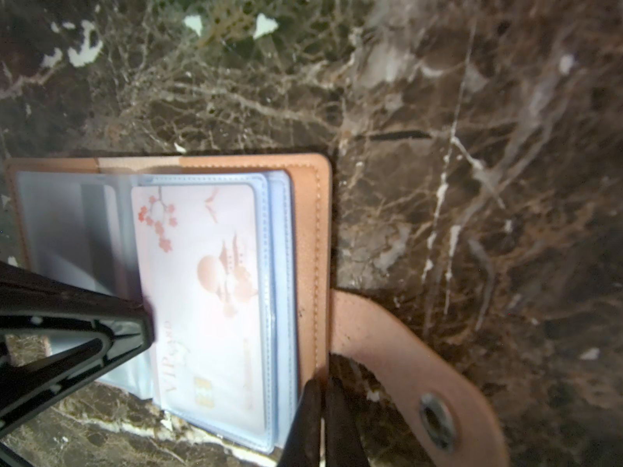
The TCP must translate sideways to align with the snap strap located at (403,355), by 2.7 cm to the right.
Your fingertips get to the credit cards located at (200,291) if you move the hand 4.3 cm to the left, 2.9 cm up and 1.7 cm forward.
The straight-line distance between the gripper tips and the tan card holder located at (310,242) is 5.2 cm.
